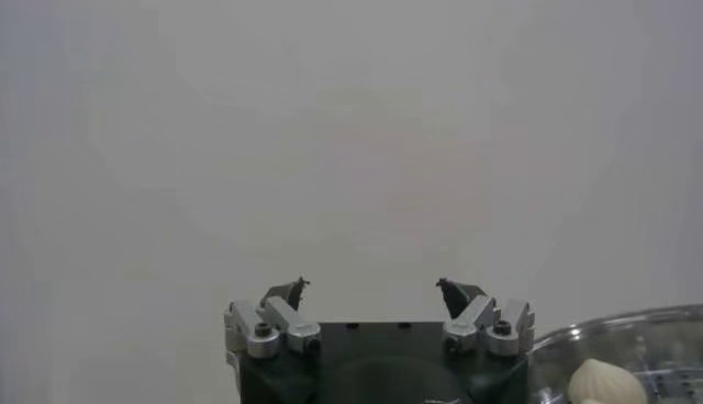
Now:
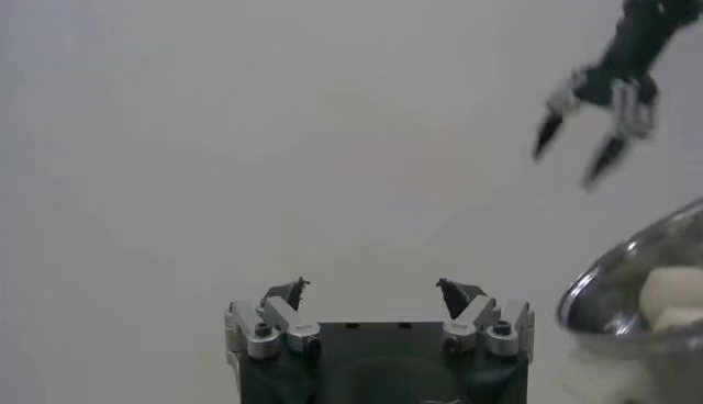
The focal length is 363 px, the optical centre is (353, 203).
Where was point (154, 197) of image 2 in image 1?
[159, 145]
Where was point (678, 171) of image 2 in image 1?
[637, 275]
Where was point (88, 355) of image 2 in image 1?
[47, 274]
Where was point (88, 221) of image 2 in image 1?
[87, 147]
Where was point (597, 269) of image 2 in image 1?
[541, 343]
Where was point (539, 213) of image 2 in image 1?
[508, 274]
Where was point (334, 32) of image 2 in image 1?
[378, 48]
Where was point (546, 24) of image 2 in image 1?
[568, 107]
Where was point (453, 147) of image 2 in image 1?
[451, 190]
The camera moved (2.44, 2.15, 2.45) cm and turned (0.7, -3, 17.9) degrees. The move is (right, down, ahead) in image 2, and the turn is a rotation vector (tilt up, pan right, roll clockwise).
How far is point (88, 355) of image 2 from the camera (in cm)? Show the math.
Same point in image 1: (47, 274)
Lens distortion: small
Corrected for the turn = (47, 274) rotated by (-0.7, 3, -17.9) degrees = (112, 360)
Disparity in x = 112 - 88 = 24 px
Pixels from centre = 112 - 353 = -241 px
Depth = (focal length × move right - pixels from centre × move ahead) / disparity = (363 × 2.44 - (-241) × 2.45) / 24 = (885.72 - (-590.45)) / 24 = 1476.17 / 24 = 61.5 cm
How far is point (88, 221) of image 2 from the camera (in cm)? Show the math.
Same point in image 1: (87, 147)
Lens distortion: small
Corrected for the turn = (87, 147) rotated by (-0.7, 3, -17.9) degrees = (112, 232)
Disparity in x = 112 - 88 = 24 px
Pixels from centre = 112 - 353 = -241 px
Depth = (focal length × move right - pixels from centre × move ahead) / disparity = (363 × 2.44 - (-241) × 2.45) / 24 = (885.72 - (-590.45)) / 24 = 1476.17 / 24 = 61.5 cm
